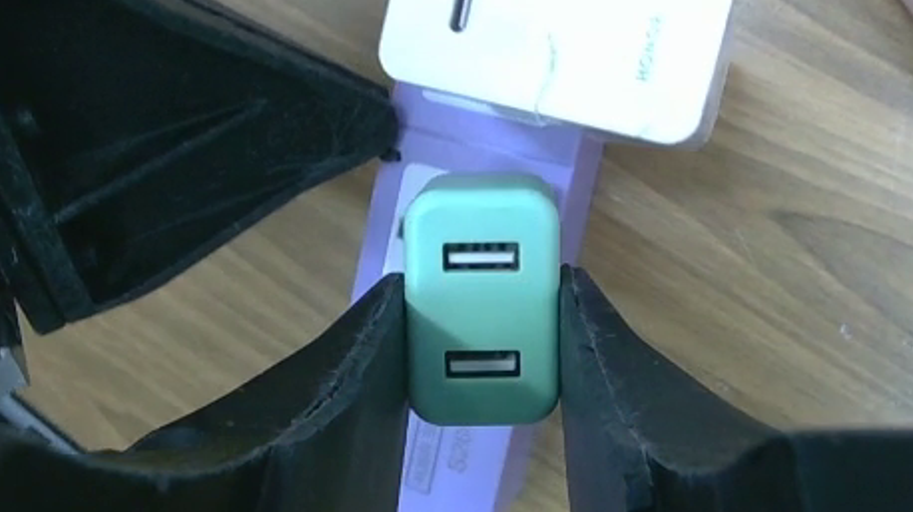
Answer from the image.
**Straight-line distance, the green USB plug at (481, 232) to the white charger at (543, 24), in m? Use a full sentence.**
A straight line from the green USB plug at (481, 232) to the white charger at (543, 24) would be 0.036 metres long.

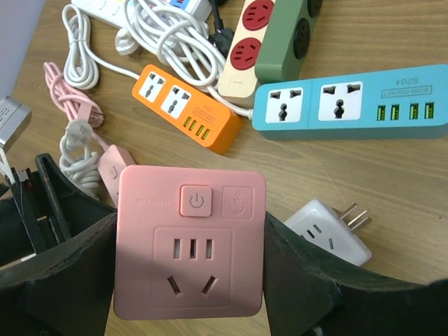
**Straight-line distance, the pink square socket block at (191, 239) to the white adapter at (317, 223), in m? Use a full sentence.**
A straight line from the pink square socket block at (191, 239) to the white adapter at (317, 223) would be 0.143 metres long.

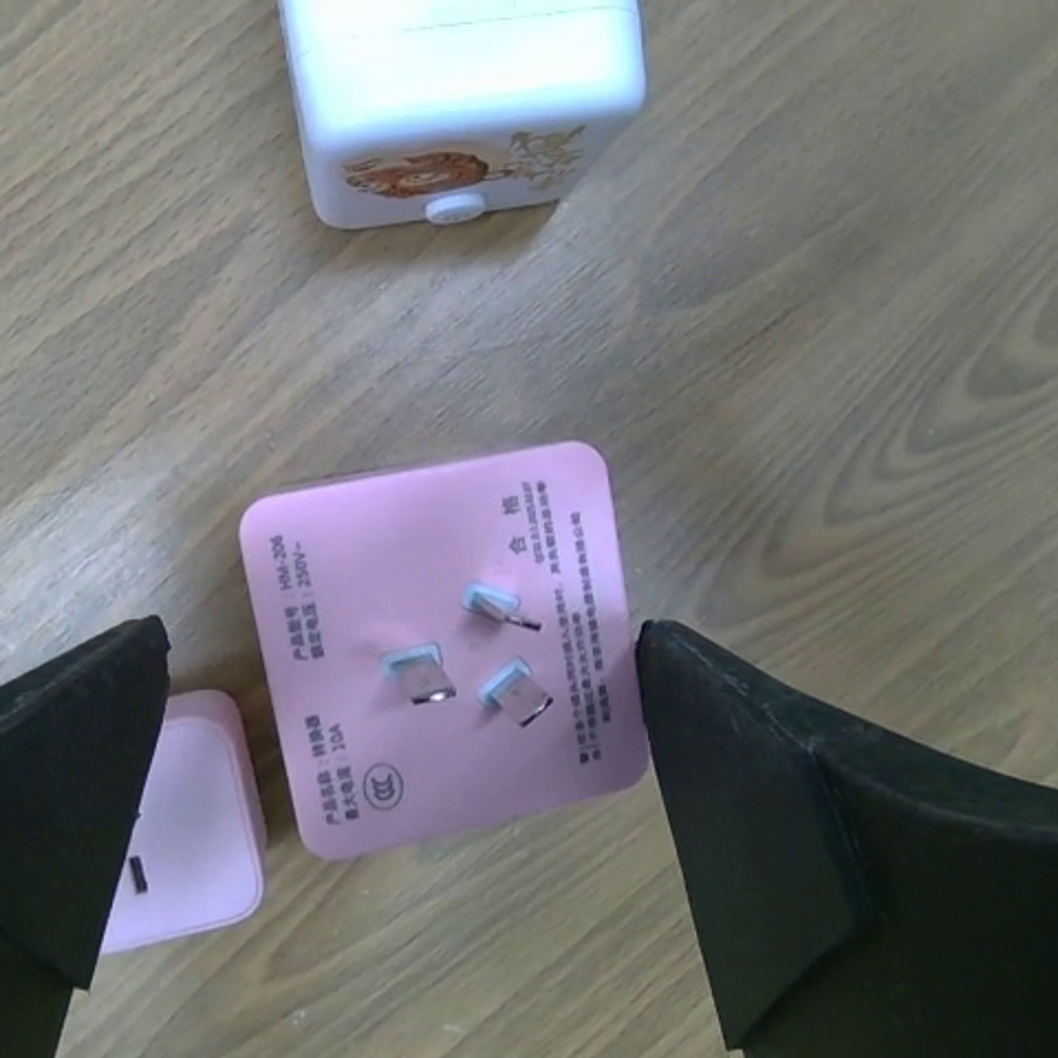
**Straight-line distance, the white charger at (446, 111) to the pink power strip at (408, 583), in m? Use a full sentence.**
A straight line from the white charger at (446, 111) to the pink power strip at (408, 583) would be 0.074 metres long.

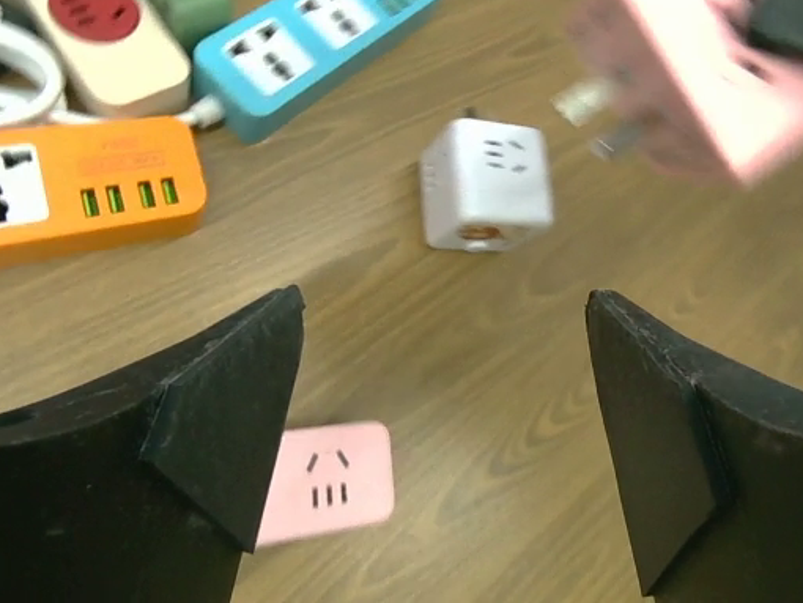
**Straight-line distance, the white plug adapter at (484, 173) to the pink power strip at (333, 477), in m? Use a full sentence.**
A straight line from the white plug adapter at (484, 173) to the pink power strip at (333, 477) would be 0.162 metres long.

